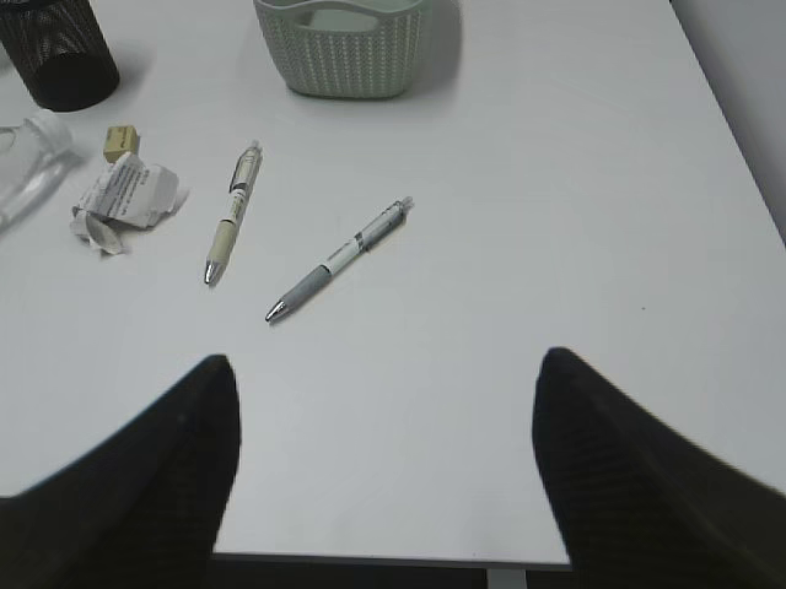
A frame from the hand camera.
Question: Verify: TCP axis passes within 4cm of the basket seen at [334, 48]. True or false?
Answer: False.

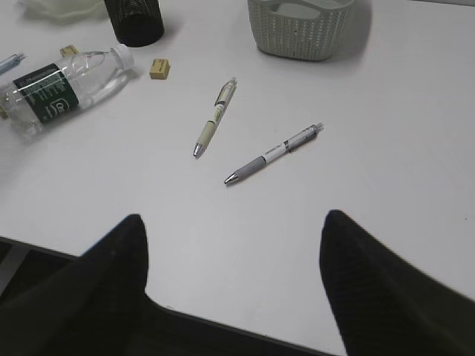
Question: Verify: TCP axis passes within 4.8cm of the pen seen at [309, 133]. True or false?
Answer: False.

